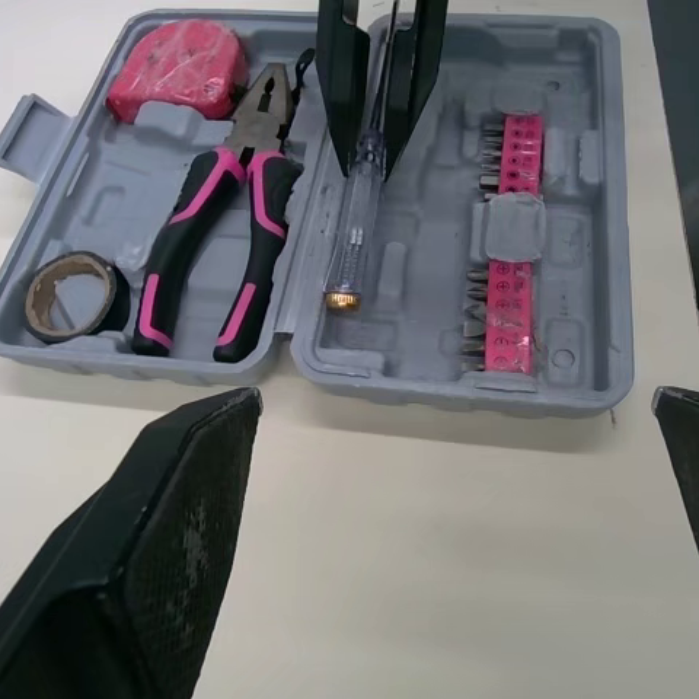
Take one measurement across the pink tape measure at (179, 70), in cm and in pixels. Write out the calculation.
Physical span ≈ 6.0 cm
Edge pixels: (120, 72), (247, 68)
Apparent span = √((247 - 120)² + (72 - 68)²) = 127 px
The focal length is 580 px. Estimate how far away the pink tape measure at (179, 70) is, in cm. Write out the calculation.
Distance = focal length · physical span / apparent span = 580 · 6.0 / 127 = 27.4 cm
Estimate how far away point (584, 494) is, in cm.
19.6
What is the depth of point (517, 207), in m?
0.23
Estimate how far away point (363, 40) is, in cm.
21.5
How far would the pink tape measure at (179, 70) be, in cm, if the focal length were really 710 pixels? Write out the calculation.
Distance = focal length · physical span / apparent span = 710 · 6.0 / 127 = 33.5 cm
